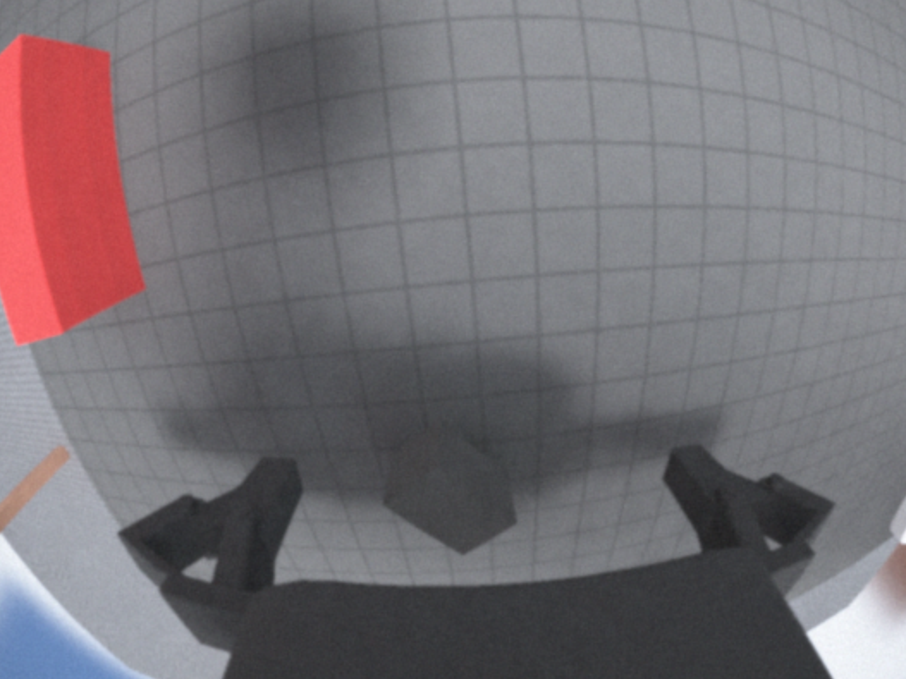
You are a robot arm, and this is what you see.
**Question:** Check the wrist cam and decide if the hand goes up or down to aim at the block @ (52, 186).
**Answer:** Up.

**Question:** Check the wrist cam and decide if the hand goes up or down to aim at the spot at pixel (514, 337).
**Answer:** Up.

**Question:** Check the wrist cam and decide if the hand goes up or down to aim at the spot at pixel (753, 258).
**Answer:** Up.

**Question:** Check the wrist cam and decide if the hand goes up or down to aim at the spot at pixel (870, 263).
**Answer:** Up.

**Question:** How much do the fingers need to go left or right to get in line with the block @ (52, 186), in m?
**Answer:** Left by 0.098 metres.

